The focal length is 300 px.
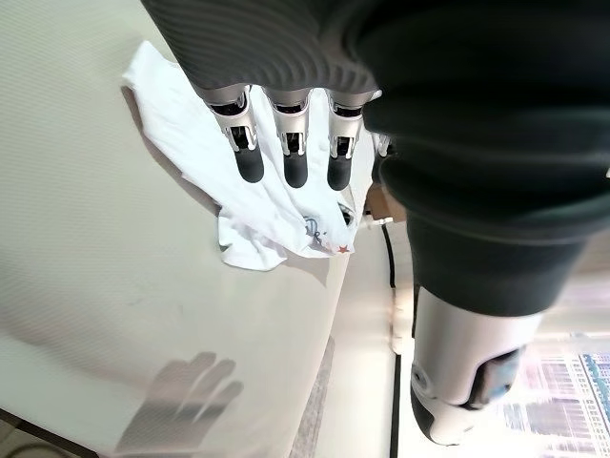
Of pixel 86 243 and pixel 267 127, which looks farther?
pixel 267 127

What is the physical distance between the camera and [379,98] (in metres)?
0.061

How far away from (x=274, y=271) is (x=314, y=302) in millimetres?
105

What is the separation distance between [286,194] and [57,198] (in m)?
0.208

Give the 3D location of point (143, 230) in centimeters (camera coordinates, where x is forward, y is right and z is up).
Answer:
(24.7, -14.0, 1.3)

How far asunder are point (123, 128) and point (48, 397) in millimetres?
244

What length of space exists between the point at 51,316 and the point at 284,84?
0.877 feet

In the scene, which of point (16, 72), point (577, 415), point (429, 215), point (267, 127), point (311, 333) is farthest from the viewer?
point (577, 415)

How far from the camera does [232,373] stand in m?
0.324

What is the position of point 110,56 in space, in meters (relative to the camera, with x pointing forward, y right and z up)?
(0.233, -0.159, 0.147)

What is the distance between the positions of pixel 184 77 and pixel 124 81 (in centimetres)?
5.2

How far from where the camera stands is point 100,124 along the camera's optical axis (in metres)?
0.228

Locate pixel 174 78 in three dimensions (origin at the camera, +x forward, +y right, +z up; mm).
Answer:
(265, -123, 147)

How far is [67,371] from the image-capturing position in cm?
26.2

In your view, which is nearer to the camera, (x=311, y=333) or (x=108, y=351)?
(x=108, y=351)

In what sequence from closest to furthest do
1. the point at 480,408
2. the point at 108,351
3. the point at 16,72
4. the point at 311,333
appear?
1. the point at 480,408
2. the point at 16,72
3. the point at 108,351
4. the point at 311,333

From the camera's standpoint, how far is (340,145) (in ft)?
0.478

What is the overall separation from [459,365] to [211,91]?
108 mm

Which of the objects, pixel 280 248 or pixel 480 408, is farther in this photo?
pixel 280 248

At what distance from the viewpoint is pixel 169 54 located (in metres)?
0.272

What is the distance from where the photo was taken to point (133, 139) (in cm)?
24.5

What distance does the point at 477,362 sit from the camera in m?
0.069

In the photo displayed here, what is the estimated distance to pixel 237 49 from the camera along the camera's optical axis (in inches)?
2.94
